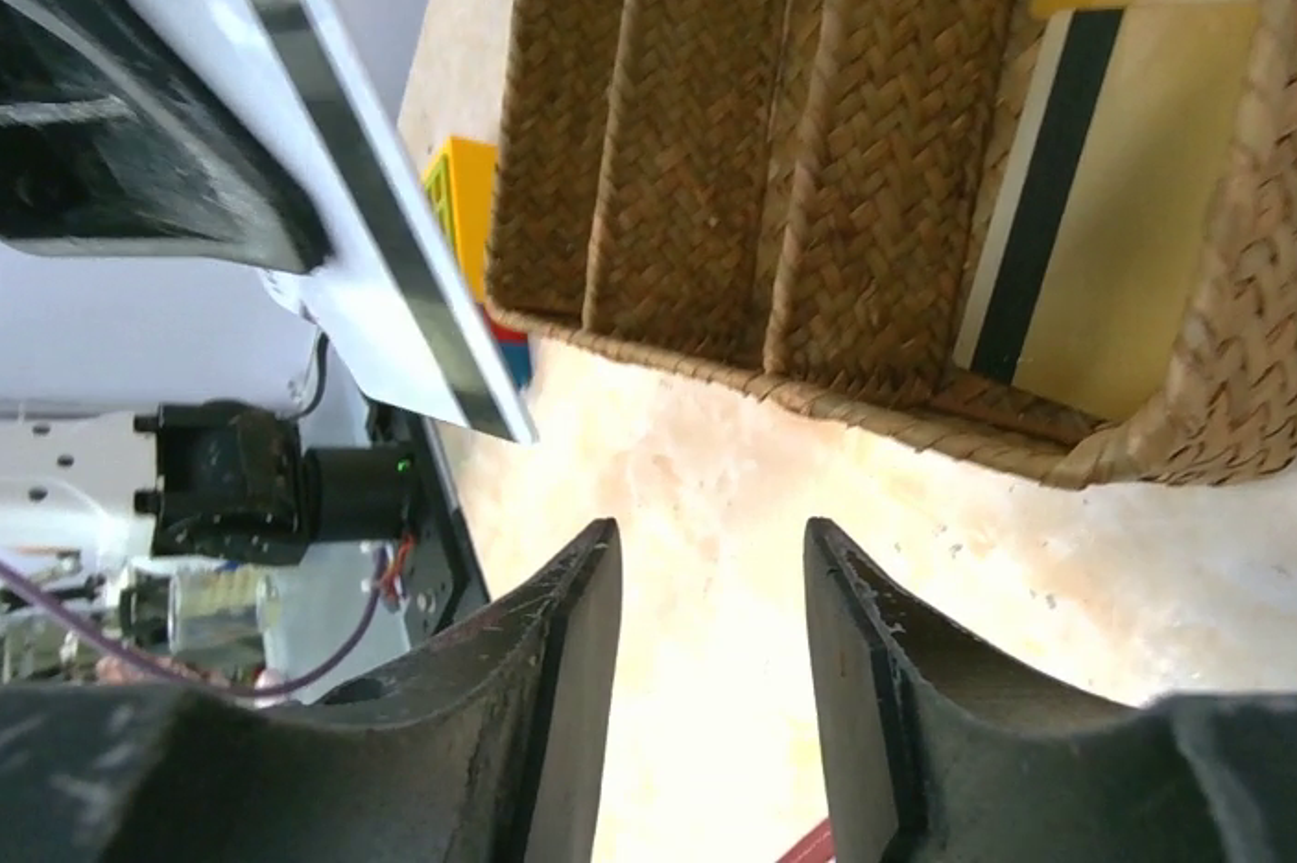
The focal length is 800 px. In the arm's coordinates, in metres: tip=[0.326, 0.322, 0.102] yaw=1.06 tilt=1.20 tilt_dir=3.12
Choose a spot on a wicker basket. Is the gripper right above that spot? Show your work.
Wicker basket: at (759, 126)
Spot straight below the gripper: (975, 527)
Offset right in the picture ≈ -0.066 m
Offset up in the picture ≈ 0.127 m
Picture right, in the arm's axes = (cos(yaw), sin(yaw)) = (cos(1.06), sin(1.06)) = (0.489, 0.872)
Picture up, in the arm's axes = (-sin(yaw), cos(yaw)) = (-0.872, 0.489)
Move = offset right * picture right + offset up * picture up = -0.066 * (0.489, 0.872) + 0.127 * (-0.872, 0.489) = (-0.143, 0.005) m
Target = tip + move = (0.326, 0.322) + (-0.143, 0.005) = (0.183, 0.327) m
Distance to move = sqrt((-0.143)^2 + 0.005^2) = 0.143 m
Lined up (within 0.02 m)? 0.143 >= 0.02, so no
